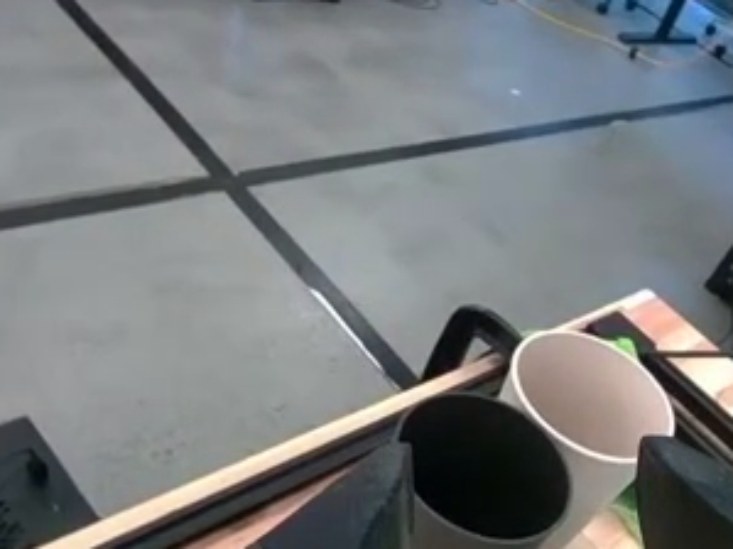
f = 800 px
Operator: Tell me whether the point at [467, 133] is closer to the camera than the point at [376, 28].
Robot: yes
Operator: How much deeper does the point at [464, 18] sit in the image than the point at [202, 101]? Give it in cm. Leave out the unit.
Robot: 141
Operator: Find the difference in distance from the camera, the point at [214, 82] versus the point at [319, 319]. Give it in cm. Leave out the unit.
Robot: 83
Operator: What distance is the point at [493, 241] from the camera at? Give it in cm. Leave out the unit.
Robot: 258
